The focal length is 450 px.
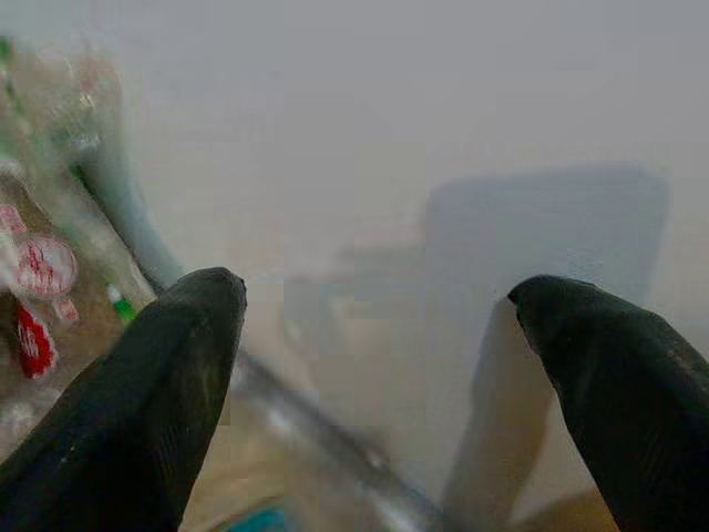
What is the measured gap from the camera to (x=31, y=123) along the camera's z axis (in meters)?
0.15

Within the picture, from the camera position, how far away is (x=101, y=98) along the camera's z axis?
0.15m

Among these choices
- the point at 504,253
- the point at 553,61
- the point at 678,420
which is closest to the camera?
the point at 678,420

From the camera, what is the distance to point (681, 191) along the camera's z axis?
0.08m

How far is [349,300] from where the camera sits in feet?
0.47

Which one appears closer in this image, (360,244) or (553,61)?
(553,61)

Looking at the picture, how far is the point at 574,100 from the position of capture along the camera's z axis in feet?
0.28

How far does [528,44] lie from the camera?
84 millimetres

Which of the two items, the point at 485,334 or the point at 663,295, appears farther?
the point at 485,334

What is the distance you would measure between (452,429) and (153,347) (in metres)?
0.11

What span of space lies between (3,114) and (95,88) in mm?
30

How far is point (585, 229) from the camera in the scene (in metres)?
0.09

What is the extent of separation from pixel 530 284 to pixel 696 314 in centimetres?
3.2

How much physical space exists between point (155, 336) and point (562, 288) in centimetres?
7.9

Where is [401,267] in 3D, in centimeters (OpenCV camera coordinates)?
(1.3, 0.2, 12.4)

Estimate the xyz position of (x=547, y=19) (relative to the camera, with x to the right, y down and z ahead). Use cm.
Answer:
(3.5, -4.4, 8.1)

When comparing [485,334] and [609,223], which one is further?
[485,334]

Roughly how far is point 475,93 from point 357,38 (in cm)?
3.1

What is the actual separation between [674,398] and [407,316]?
76 mm

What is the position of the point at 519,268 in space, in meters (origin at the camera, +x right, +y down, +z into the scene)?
(0.039, 0.002, 0.105)

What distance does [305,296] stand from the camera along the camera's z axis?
15.5cm

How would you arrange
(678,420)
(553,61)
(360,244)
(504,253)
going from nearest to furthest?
(678,420), (553,61), (504,253), (360,244)

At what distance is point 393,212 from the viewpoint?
0.385 feet
